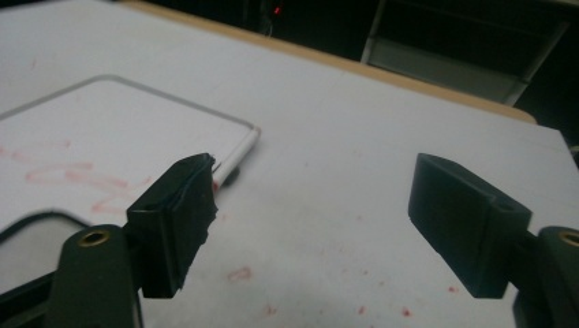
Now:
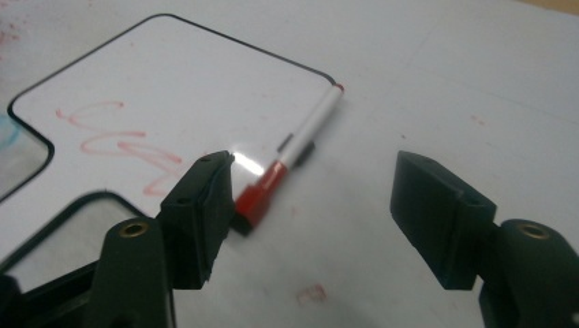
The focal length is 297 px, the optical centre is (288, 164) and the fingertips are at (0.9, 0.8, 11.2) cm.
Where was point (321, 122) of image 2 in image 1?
[244, 154]
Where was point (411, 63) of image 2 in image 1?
[310, 118]
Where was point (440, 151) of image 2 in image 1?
[335, 174]
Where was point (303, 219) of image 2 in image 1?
[233, 223]
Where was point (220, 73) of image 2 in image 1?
[161, 121]
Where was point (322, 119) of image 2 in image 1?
[245, 153]
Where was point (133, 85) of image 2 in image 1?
[79, 129]
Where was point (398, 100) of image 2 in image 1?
[301, 141]
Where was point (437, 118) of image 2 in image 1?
[330, 153]
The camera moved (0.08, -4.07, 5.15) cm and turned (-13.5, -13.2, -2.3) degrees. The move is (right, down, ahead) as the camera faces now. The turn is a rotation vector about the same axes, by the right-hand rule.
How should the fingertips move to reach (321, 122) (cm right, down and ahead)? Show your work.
In image 1: (244, 154)
Lens distortion: small
Corrected for the turn = (244, 154) rotated by (13.5, 13.2, 2.3) degrees = (315, 82)
Shift in y = 82 - 122 = -40 px
Pixels from centre = 82 - 164 = -82 px
Depth = (focal length × move down - pixels from centre × move ahead) / shift = (297 × (-4.07) - (-82) × 5.15) / (-40) = (-1208.79 - (-422.3)) / (-40) = -786.49 / (-40) = 19.7 cm
Right of the camera = (x - centre x) × depth / focal length = (321 - 288) × 19.7 / 297 = 2.2 cm
Down from the camera = (y - centre y) × depth / focal length = (122 - 164) × 19.7 / 297 = -2.8 cm
Offset = (right, down, depth) - fingertips = (2.2, -2.8, 19.7) - (0.9, 0.8, 11.2) = (1.3, -3.6, 8.5) cm
Between the fingers? no
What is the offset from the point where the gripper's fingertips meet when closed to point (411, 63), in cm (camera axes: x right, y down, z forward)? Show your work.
In image 1: (310, 118)
Lens distortion: small
Corrected for the turn = (310, 118) rotated by (13.5, 13.2, 2.3) degrees = (389, 40)
Shift in y = 40 - 63 = -23 px
Pixels from centre = 40 - 164 = -124 px
Depth = (focal length × move down - pixels from centre × move ahead) / shift = (297 × (-4.07) - (-124) × 5.15) / (-23) = (-1208.79 - (-638.6)) / (-23) = -570.19 / (-23) = 24.8 cm
Right of the camera = (x - centre x) × depth / focal length = (411 - 288) × 24.8 / 297 = 10.3 cm
Down from the camera = (y - centre y) × depth / focal length = (63 - 164) × 24.8 / 297 = -8.4 cm
Offset = (right, down, depth) - fingertips = (10.3, -8.4, 24.8) - (0.9, 0.8, 11.2) = (9.4, -9.2, 13.6) cm
Between the fingers? no
